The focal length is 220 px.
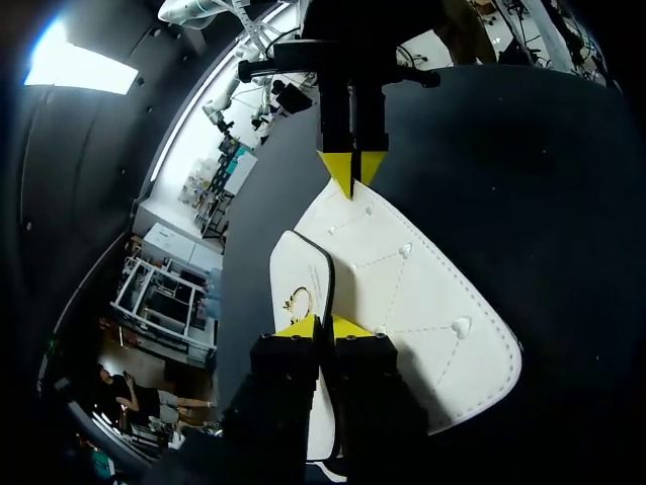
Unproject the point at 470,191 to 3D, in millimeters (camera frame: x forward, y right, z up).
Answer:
(134, 114, 39)

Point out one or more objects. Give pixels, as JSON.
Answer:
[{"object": "bag", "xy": [424, 304]}]

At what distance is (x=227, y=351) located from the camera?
376 mm

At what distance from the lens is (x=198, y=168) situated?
181.51 inches

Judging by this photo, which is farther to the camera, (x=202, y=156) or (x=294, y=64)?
(x=202, y=156)

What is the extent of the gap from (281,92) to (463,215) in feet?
15.56

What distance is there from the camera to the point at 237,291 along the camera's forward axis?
18.37 inches

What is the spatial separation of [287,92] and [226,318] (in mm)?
4600

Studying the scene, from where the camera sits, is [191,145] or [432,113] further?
[191,145]

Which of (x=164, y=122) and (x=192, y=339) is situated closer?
(x=192, y=339)

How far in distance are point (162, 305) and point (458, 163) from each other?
4049 millimetres

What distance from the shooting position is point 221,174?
4707 mm

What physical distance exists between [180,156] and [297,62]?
6035 mm

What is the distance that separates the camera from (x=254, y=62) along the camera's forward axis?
0.320 ft

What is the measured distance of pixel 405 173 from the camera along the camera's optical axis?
0.655 feet

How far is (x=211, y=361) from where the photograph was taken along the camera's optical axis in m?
2.76

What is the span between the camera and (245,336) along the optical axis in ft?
1.10

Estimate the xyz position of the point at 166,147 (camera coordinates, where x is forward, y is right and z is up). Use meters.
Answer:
(4.111, -4.114, 2.489)
